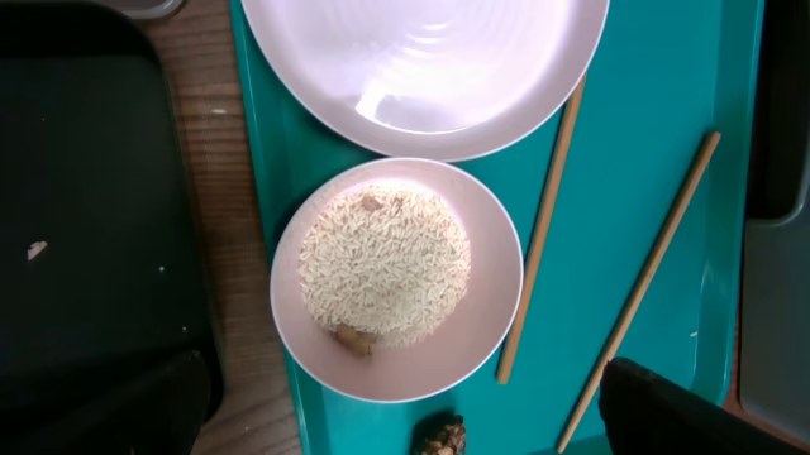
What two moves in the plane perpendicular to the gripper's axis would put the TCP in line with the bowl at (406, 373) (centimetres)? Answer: Right: 0.1 cm, down: 9.1 cm.
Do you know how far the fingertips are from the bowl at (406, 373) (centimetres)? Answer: 12.8 cm.
